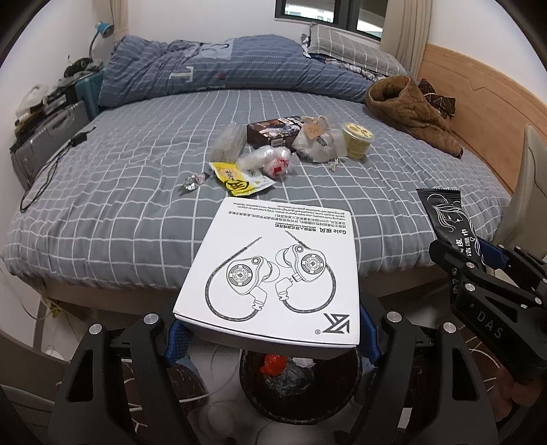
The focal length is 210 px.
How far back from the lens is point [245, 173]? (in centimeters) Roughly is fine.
approximately 38 centimeters

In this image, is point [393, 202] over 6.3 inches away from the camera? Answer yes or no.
yes

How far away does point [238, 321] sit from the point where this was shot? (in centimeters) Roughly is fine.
approximately 7 centimeters

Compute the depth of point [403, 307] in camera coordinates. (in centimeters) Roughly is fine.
approximately 72 centimeters

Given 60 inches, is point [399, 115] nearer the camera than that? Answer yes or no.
yes

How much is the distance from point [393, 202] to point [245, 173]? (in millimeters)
approximately 286 millimeters

